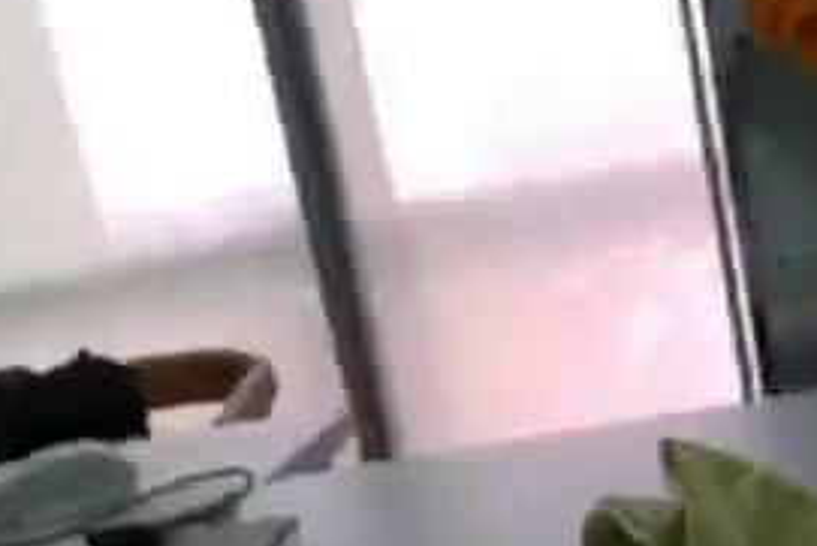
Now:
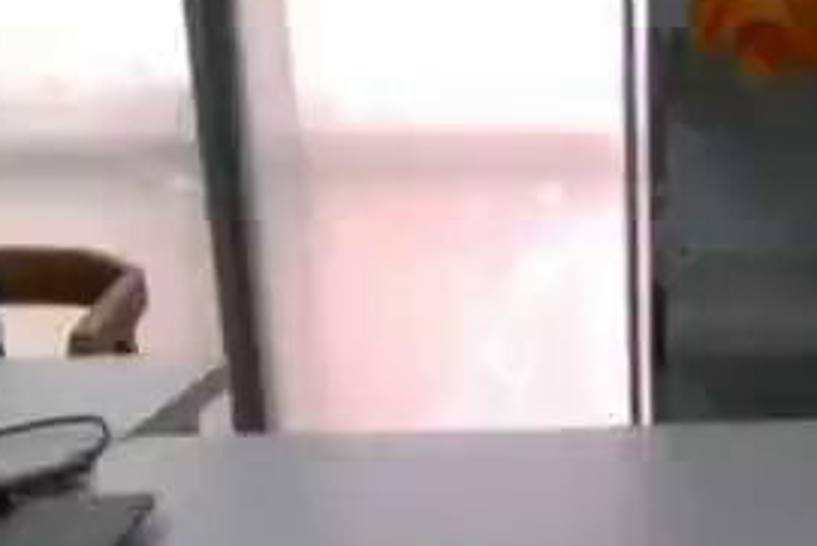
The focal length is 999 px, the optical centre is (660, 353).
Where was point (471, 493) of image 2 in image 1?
[588, 480]
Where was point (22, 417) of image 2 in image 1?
[175, 477]
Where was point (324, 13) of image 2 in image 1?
[404, 92]
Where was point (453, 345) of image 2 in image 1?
[569, 389]
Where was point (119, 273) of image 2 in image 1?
[250, 364]
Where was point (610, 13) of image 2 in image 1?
[673, 43]
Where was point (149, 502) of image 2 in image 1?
[292, 522]
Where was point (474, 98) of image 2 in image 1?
[555, 147]
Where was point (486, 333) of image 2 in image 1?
[599, 373]
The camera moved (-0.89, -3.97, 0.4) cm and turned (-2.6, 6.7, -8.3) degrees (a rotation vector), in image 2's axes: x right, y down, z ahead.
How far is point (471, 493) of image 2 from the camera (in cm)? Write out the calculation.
In image 1: (588, 480)
Lens distortion: small
Without the rotation = (588, 480) rotated by (2.6, -6.7, 8.3) degrees = (455, 416)
Shift in y = 416 - 493 = -77 px
Pixels from centre = 416 - 353 = 63 px
Depth = (focal length * move down - pixels from centre * move ahead) / shift = (999 * (-3.97) - 63 * 0.4) / (-77) = (-3966.03 - 25.2) / (-77) = -3991.23 / (-77) = 51.8 cm
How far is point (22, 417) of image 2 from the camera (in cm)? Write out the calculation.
In image 1: (175, 477)
Lens distortion: small
Without the rotation = (175, 477) rotated by (2.6, -6.7, 8.3) degrees = (13, 354)
Shift in y = 354 - 417 = -63 px
Pixels from centre = 354 - 353 = 1 px
Depth = (focal length * move down - pixels from centre * move ahead) / shift = (999 * (-3.97) - 1 * 0.4) / (-63) = (-3966.03 - 0.4) / (-63) = -3966.43 / (-63) = 63.0 cm
